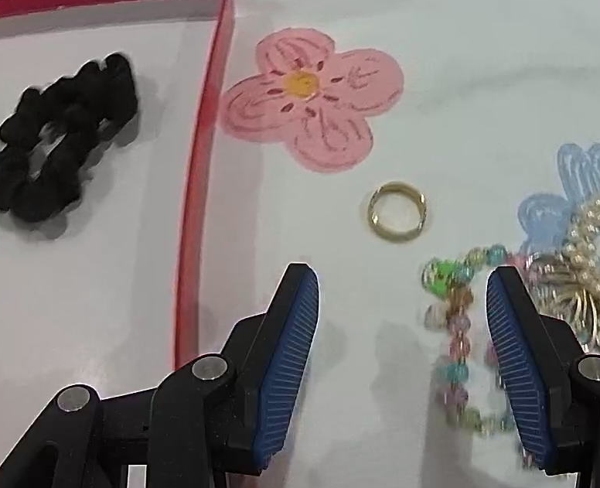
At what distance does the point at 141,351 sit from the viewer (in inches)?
6.62

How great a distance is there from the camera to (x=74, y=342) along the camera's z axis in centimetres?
16.9

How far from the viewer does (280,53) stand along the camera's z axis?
21.6cm

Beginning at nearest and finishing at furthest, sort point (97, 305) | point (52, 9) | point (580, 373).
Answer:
1. point (580, 373)
2. point (97, 305)
3. point (52, 9)

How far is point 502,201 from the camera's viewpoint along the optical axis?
189 millimetres

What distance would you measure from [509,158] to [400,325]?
0.301 feet

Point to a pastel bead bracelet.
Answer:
(458, 336)

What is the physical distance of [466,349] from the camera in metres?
0.167

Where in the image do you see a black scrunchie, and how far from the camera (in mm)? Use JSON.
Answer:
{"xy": [64, 137], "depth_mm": 184}

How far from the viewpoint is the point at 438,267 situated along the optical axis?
0.179m

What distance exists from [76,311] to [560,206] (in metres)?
0.208

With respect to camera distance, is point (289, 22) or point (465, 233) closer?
point (465, 233)

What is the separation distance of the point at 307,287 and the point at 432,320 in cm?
7.6

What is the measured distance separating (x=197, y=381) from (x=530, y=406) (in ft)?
0.194

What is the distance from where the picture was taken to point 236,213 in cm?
18.8

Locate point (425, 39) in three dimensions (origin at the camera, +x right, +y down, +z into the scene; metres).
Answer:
(0.061, -0.102, 0.217)

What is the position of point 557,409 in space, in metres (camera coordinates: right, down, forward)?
(0.041, 0.030, 0.068)

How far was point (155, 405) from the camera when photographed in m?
0.077

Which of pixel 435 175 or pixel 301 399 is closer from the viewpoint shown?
pixel 301 399

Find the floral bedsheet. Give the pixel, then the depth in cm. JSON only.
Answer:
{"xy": [424, 35], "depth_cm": 21.9}

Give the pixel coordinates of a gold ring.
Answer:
(397, 210)

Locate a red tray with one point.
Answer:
(215, 81)
